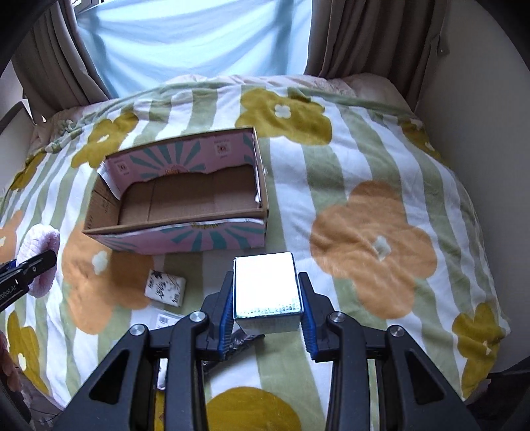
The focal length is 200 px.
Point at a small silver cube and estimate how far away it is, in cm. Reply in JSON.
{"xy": [267, 298], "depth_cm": 9.3}
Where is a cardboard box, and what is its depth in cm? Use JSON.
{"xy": [192, 192], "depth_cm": 37.7}
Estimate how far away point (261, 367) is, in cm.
24.1
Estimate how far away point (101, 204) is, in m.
0.292
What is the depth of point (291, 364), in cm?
24.2
